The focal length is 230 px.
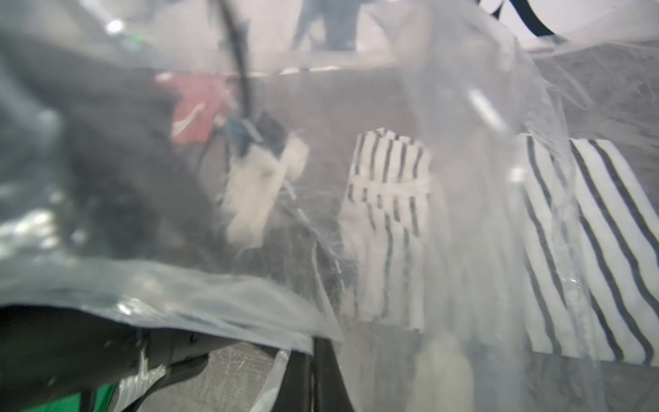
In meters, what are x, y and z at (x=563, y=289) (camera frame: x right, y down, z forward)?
(0.194, 0.061, 0.183)

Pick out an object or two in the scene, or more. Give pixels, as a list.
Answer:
- striped cloth (606, 249)

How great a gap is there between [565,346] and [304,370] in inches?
8.73

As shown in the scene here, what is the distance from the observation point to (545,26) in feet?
1.060

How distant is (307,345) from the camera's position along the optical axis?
82 millimetres

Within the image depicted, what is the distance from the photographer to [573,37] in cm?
31.2

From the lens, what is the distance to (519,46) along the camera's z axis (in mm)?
303

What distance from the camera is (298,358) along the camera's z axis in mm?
75

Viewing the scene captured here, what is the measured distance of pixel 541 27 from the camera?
32.6cm

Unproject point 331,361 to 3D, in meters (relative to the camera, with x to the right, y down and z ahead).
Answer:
(0.004, 0.046, 0.073)

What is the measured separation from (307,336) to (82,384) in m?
0.084

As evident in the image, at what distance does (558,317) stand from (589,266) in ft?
0.150

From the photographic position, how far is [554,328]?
0.584 ft

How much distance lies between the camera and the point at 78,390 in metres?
0.085
